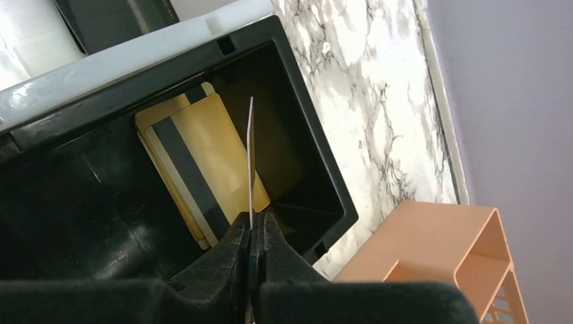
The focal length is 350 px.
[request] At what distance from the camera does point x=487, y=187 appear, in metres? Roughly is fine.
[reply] 0.44
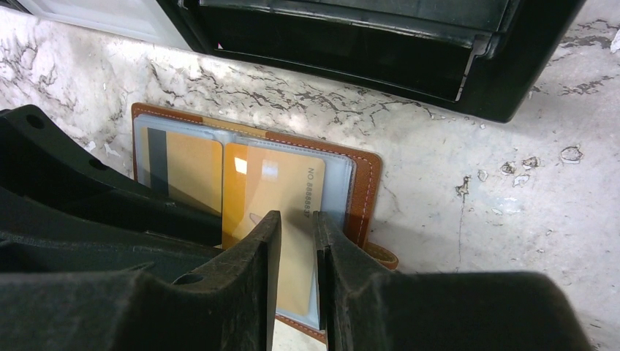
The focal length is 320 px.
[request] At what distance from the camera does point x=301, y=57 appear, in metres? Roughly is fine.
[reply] 0.11
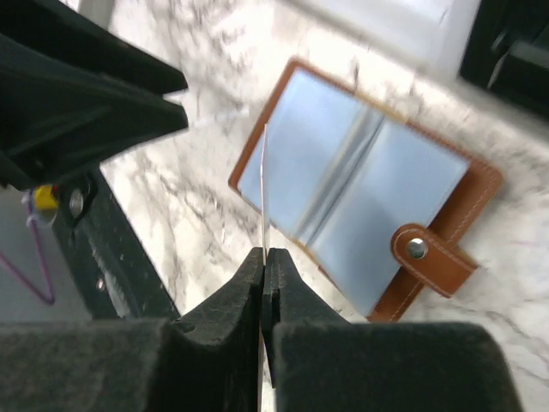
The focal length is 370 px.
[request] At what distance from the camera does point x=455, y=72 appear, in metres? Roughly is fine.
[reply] 0.16
